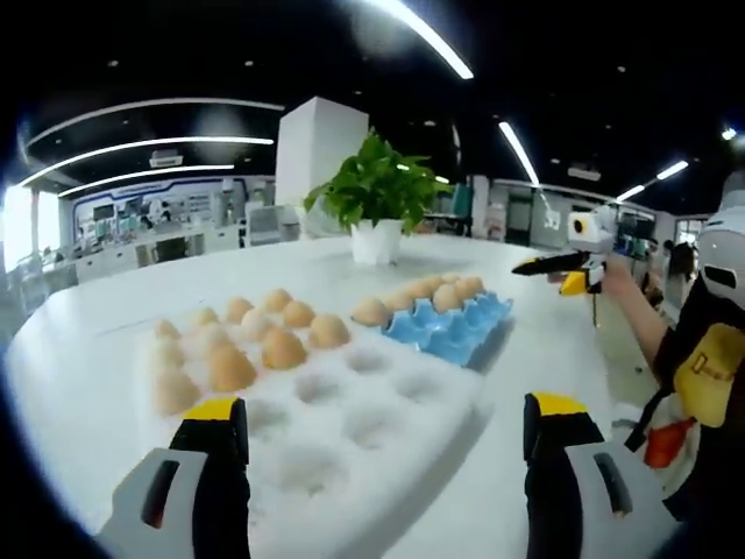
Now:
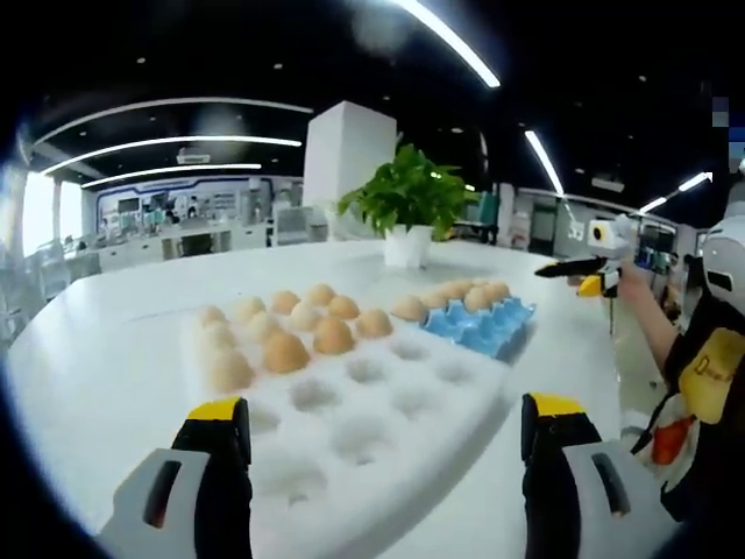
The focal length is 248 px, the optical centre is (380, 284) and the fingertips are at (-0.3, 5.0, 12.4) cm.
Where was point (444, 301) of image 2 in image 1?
[410, 300]
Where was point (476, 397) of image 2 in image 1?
[444, 413]
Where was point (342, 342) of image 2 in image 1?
[292, 356]
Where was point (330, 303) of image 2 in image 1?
[284, 309]
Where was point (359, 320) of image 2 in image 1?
[311, 329]
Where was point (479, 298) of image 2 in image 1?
[449, 296]
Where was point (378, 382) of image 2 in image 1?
[330, 400]
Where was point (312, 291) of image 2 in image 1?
[268, 297]
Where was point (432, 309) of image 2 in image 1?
[397, 310]
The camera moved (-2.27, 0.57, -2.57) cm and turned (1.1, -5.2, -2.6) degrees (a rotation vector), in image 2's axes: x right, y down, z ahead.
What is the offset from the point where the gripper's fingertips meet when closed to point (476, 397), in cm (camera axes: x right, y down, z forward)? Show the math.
Match in image 1: (444, 413)
Lens distortion: noticeable, but triangulation still works here
Corrected for the turn = (444, 413) rotated by (-1.1, 5.2, 2.6) degrees = (463, 426)
Parallax in y = 426 - 397 = 29 px
Pixels from centre = 426 - 284 = 142 px
Depth = (focal length * move down - pixels from centre * move ahead) / parallax = (248 * 0.57 - 142 * (-2.57)) / 29 = (141.36 - (-364.94)) / 29 = 506.3 / 29 = 17.5 cm
Right of the camera ≈ 7.7 cm
Down from the camera ≈ 9.2 cm
From the fingertips = (right, down, depth) - fingertips = (7.7, 9.2, 17.5) - (-0.3, 5.0, 12.4) = (8.0, 4.2, 5.1) cm
Is that point where the fingertips would close? no
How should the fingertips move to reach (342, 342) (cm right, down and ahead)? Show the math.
Match in image 1: (292, 356)
Lens distortion: too large to triangulate
Depth by eye ≈ 21.9 cm
Right of the camera ≈ -3.5 cm
Down from the camera ≈ 5.3 cm
From the fingertips = (right, down, depth) - fingertips = (-3.5, 5.3, 21.9) - (-0.3, 5.0, 12.4) = (-3.2, 0.3, 9.5) cm
Is that point where the fingertips would close? no
